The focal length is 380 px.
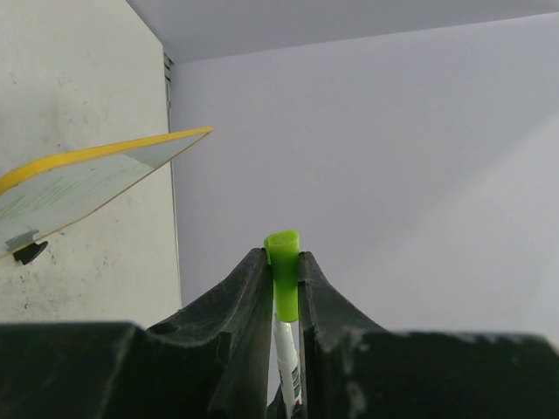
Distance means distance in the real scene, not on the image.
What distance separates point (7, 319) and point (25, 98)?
0.248 m

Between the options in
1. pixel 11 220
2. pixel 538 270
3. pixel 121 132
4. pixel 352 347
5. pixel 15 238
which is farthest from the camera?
pixel 538 270

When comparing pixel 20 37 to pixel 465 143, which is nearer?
pixel 20 37

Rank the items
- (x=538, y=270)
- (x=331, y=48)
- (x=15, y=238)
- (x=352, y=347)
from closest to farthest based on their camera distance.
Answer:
(x=352, y=347) → (x=15, y=238) → (x=538, y=270) → (x=331, y=48)

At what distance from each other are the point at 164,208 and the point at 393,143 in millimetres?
530

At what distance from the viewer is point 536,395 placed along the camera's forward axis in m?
0.029

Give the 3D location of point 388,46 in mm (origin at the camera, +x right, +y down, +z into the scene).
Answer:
(261, -389, 895)

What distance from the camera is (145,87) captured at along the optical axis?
76.1cm

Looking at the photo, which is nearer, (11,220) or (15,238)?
(11,220)

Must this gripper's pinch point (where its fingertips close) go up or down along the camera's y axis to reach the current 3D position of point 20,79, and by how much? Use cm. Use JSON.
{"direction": "up", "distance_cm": 16.7}

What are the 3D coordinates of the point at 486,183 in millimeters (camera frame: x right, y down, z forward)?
(472, -58, 836)

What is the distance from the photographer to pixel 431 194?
84.8cm

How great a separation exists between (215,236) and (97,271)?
0.369 m

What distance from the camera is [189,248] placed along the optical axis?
89.7 cm

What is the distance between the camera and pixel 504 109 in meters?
0.844

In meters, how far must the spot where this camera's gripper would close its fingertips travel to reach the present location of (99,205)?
0.374

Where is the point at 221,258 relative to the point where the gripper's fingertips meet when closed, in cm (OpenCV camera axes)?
(-13.5, 9.6, 73.5)

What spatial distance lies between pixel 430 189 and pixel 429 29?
387mm

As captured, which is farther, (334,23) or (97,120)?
(334,23)

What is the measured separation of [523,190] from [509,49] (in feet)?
1.090

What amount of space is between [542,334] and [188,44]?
1033 mm

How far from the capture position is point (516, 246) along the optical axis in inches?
32.14

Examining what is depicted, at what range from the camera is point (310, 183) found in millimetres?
883

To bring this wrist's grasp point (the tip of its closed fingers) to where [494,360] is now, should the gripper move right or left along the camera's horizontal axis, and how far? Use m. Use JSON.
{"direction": "right", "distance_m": 0.017}

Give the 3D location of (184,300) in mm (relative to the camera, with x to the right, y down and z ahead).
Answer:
(-218, 212, 881)

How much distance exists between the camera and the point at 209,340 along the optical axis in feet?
0.206

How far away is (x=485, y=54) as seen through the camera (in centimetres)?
86.0
